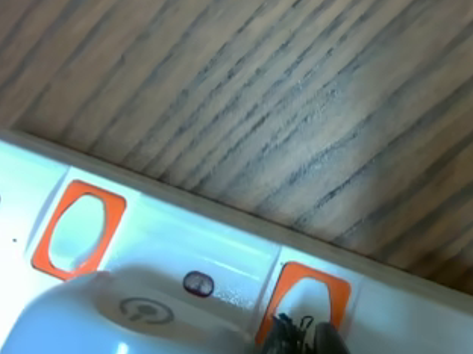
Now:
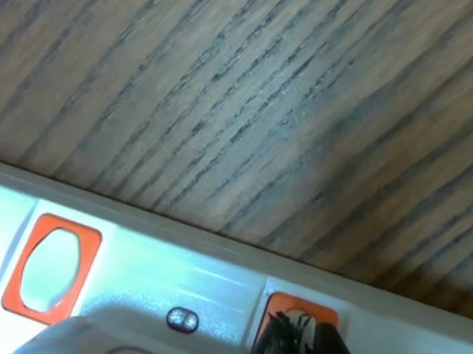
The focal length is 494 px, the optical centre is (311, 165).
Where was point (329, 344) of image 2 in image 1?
on the gripper
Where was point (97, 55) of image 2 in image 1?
[128, 46]
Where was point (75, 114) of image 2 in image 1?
[104, 99]
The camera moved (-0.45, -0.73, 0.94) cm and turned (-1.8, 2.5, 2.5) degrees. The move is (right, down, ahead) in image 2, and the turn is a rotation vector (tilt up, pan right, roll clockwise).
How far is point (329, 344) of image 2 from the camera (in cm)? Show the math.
Match in image 1: it moves with the camera, so can't triangulate
Depth ≈ 8.0 cm
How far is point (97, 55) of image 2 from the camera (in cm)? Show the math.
Match in image 1: (128, 46)
Lens distortion: small
Corrected for the turn = (128, 46) rotated by (1.8, -2.5, -2.5) degrees = (96, 36)
Disparity in y = 36 - 55 = -19 px
Pixels from centre = 36 - 165 = -129 px
Depth = (focal length * move down - pixels from centre * move ahead) / disparity = (494 * (-0.73) - (-129) * 0.94) / (-19) = (-360.62 - (-121.26)) / (-19) = -239.36 / (-19) = 12.6 cm
